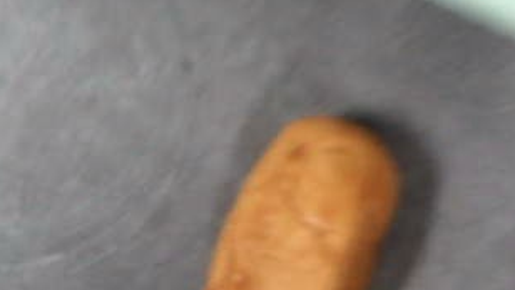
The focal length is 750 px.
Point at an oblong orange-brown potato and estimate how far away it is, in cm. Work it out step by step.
Position in the image: (308, 220)
Opposite edges: (224, 223), (370, 276)
Apparent span = √((370 − 224)² + (276 − 223)²) = 155 px
Actual span ≈ 5.1 cm
Depth = focal length × actual span / apparent span = 750 × 5.1 / 155 = 24.7 cm
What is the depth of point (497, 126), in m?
0.268
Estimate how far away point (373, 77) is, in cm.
28.5
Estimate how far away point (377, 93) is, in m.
0.283
